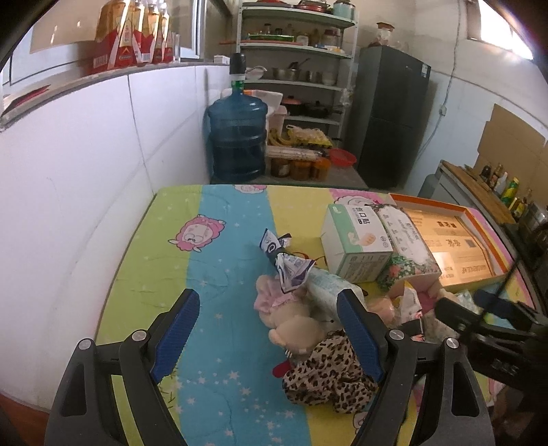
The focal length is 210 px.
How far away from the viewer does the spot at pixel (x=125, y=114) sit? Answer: That's 25.5 cm.
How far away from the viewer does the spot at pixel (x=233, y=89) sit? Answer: That's 74.2 cm.
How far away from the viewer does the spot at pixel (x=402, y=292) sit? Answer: That's 23.6 cm.
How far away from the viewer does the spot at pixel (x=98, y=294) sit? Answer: That's 21.5 cm.
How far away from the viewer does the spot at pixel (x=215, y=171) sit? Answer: That's 98.5 cm.
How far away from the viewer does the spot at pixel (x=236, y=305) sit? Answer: That's 24.2 cm.
